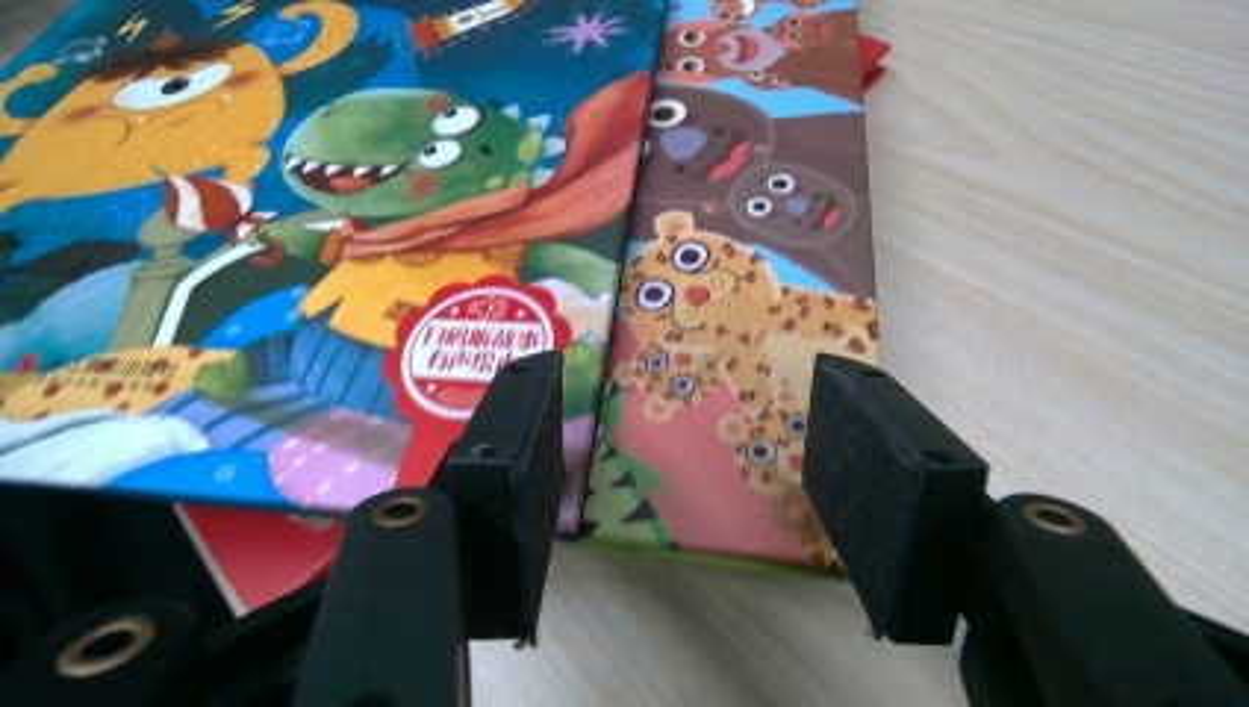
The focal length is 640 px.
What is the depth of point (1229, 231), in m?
0.171
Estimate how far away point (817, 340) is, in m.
0.129
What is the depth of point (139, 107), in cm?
18.4
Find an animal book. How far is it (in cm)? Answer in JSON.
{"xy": [746, 287], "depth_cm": 13.8}
